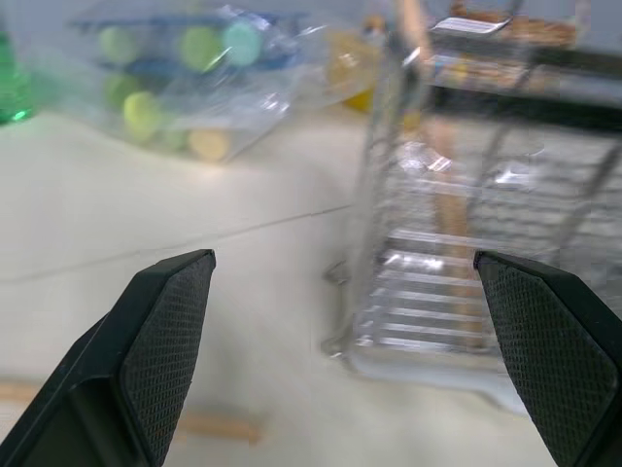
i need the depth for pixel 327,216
about 28.9 centimeters
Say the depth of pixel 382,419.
about 16.9 centimeters
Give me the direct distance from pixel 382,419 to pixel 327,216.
about 15.5 centimeters
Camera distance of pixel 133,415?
about 5.9 centimeters
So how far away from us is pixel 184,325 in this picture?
about 8.0 centimeters
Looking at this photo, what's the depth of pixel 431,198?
about 13.7 centimeters
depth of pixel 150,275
about 7.5 centimeters
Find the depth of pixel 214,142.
about 32.5 centimeters
